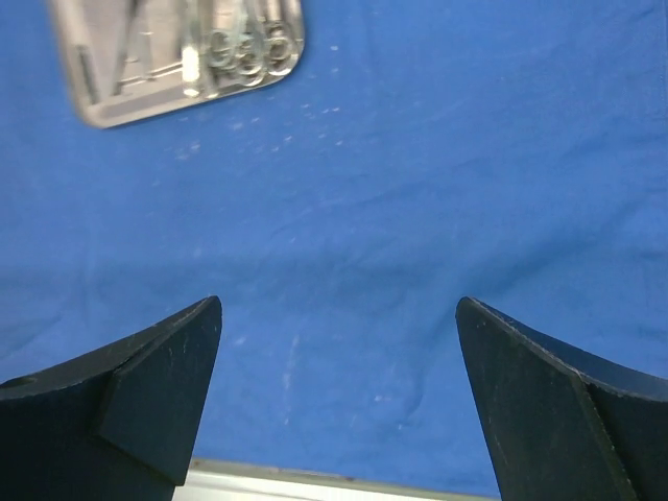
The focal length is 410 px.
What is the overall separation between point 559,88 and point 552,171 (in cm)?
5.3

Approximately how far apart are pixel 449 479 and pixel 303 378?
0.496 feet

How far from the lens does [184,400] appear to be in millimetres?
114

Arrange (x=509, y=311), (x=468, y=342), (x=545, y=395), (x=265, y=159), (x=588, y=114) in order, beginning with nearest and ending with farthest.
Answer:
(x=545, y=395) < (x=468, y=342) < (x=588, y=114) < (x=509, y=311) < (x=265, y=159)

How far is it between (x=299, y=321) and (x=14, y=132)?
36.7 cm

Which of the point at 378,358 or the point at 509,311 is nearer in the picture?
the point at 509,311

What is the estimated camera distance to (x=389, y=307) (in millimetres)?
332

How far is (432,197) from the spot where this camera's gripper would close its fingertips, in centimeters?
18.1

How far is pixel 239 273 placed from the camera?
374mm

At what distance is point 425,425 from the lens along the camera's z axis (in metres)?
0.34

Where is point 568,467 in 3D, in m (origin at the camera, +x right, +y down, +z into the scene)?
(0.043, 0.040, 0.077)

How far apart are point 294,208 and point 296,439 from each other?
221 millimetres

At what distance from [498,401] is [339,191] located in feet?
0.78

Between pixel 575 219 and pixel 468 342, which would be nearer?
pixel 468 342

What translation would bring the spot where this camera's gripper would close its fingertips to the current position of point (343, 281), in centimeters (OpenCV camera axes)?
(0.3, 0.2, 19.1)

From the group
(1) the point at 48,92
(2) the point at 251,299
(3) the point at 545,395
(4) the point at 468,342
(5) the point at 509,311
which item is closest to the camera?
(3) the point at 545,395

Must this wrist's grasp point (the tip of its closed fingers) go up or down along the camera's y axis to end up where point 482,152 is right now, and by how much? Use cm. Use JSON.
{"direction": "up", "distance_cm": 9.1}

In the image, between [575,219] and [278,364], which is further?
[278,364]

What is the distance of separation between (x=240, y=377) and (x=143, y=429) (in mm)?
320

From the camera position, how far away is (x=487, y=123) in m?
0.28

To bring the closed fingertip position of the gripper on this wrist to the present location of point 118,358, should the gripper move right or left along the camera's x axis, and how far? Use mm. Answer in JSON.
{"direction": "left", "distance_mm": 47}

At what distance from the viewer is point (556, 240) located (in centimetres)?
28.2

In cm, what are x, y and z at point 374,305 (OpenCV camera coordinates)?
(2.6, 3.9, 33.6)

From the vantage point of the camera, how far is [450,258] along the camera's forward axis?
30.9 cm

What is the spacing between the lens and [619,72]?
9.97 inches

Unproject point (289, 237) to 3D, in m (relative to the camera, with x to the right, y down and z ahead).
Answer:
(-0.045, -0.017, 0.349)

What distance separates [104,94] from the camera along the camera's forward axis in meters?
0.38
